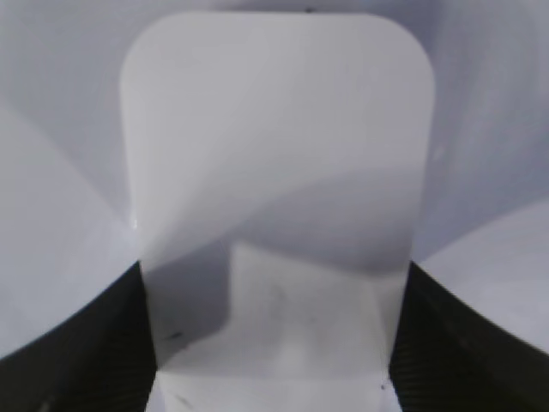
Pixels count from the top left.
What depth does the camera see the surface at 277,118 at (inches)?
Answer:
It's roughly 3.3 inches from the lens.
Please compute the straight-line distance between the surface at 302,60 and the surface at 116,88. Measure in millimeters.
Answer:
Just about 45 millimeters.
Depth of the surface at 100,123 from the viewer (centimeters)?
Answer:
It's 10.2 centimeters away.
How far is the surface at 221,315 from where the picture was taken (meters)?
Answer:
It's 0.102 meters away.
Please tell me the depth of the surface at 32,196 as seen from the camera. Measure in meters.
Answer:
Close to 0.113 meters.
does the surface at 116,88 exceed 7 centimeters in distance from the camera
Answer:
yes
